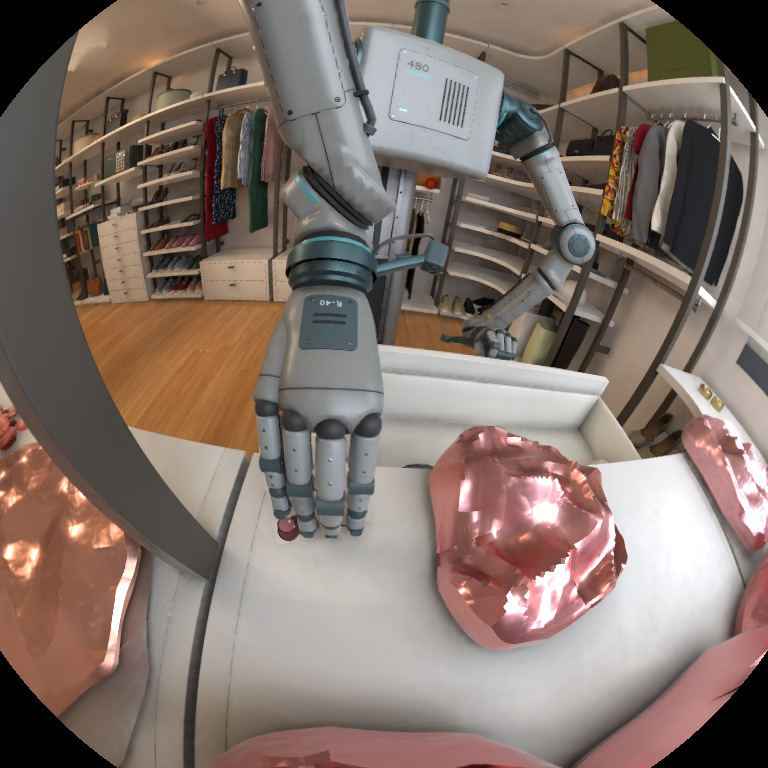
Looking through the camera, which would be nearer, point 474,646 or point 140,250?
point 474,646

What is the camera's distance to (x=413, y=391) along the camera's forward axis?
48.8cm

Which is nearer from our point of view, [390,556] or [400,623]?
[400,623]

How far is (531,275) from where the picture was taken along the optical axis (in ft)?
1.812

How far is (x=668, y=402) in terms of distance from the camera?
2.456ft

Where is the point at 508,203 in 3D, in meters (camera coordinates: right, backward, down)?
(1.127, -2.014, -1.633)

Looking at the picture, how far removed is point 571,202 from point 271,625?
74.7 cm

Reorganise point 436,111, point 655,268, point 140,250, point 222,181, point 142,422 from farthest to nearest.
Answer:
point 140,250 > point 222,181 > point 142,422 > point 655,268 > point 436,111

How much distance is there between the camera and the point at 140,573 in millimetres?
118

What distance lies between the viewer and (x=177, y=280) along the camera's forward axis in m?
2.082

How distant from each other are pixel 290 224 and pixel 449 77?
233.2cm

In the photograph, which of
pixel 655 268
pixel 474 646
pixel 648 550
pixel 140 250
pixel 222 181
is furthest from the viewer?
pixel 140 250

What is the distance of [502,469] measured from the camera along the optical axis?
18.0 centimetres

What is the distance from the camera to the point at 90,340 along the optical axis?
1.436 m

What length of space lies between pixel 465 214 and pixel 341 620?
8.807 feet

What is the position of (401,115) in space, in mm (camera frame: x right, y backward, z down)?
(26, -278, -392)

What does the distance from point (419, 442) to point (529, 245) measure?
1656 mm

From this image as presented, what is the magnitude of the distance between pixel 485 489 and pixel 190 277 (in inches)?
119.05

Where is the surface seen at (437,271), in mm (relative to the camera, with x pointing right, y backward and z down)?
(45, -223, -95)

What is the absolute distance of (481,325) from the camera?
64.9 cm

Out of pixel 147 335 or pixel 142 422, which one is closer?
pixel 142 422

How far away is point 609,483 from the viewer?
24.7 cm

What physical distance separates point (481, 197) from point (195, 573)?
2.342 m
